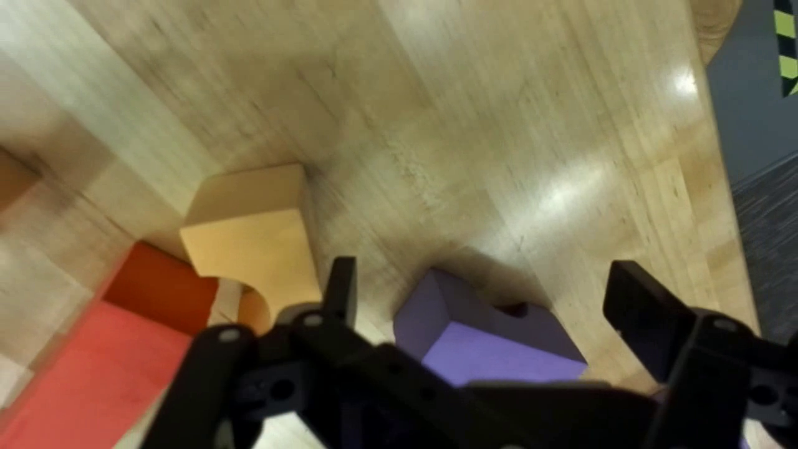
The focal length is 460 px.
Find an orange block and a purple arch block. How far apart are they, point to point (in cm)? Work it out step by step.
Orange block: pixel (262, 249), depth ~ 14.7 cm
Purple arch block: pixel (499, 355), depth ~ 19.0 cm
Difference in the image plane ~ 9.7 cm
Depth difference = 19.0 - 14.7 = 4.3 cm
Straight-line distance = sqrt(difference in the image plane**2 + depth difference**2) = sqrt(9.7**2 + 4.3**2) = 10.6 cm
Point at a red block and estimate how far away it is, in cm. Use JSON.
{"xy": [106, 381], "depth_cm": 16.4}
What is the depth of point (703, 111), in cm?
19.2
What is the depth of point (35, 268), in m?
0.178
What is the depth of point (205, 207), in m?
0.149
